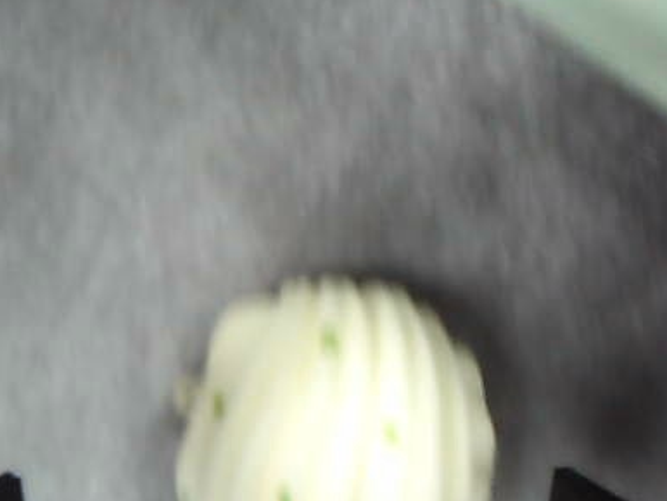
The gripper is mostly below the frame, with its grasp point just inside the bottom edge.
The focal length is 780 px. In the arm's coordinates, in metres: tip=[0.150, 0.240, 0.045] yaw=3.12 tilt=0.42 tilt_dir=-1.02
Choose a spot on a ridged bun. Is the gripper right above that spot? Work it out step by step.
Ridged bun: pixel (336, 455)
Going straight down, the gripper lands at: (289, 497)
Error right in the picture ~ 0.009 m
Error up in the picture ~ 0.009 m
Picture right, in the arm's axes = (cos(yaw), sin(yaw)) = (cos(3.12), sin(3.12)) = (-1.000, 0.022)
Picture up, in the arm's axes = (-sin(yaw), cos(yaw)) = (-0.022, -1.000)
Move = error right * picture right + error up * picture up = 0.009 * (-1.000, 0.022) + 0.009 * (-0.022, -1.000) = (-0.009, -0.009) m
Target = tip + move = (0.150, 0.240) + (-0.009, -0.009) = (0.141, 0.231) m
Length of the move = sqrt((-0.009)**2 + (-0.009)**2) = 0.013 m
Lined up (within 0.02 m)? 0.013 < 0.02, so yes
